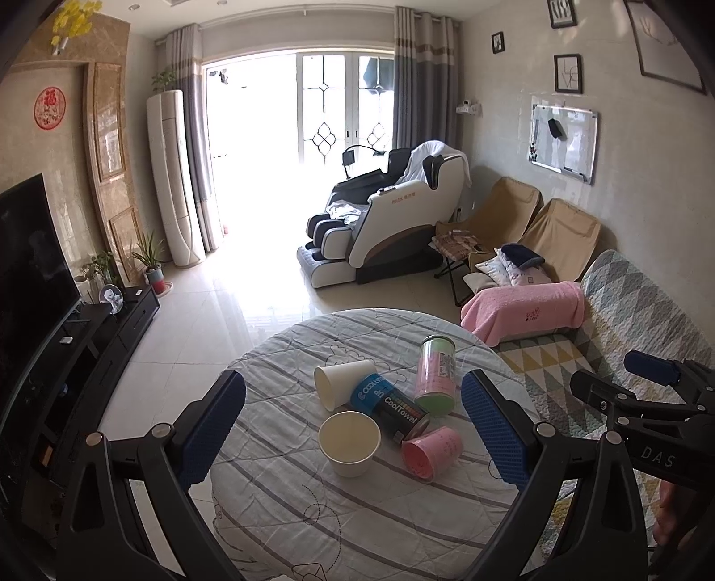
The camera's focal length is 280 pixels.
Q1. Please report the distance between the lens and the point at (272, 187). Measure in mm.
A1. I'd say 2962 mm.

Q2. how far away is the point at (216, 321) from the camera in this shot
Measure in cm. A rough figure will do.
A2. Around 170 cm.

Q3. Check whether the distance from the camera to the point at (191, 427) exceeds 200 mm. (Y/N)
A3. N.

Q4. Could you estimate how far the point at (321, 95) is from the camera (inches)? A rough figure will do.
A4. The camera is 88 in from the point at (321, 95).

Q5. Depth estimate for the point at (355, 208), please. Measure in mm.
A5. Looks like 2070 mm.

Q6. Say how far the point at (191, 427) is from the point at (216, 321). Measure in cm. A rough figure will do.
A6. roughly 185 cm

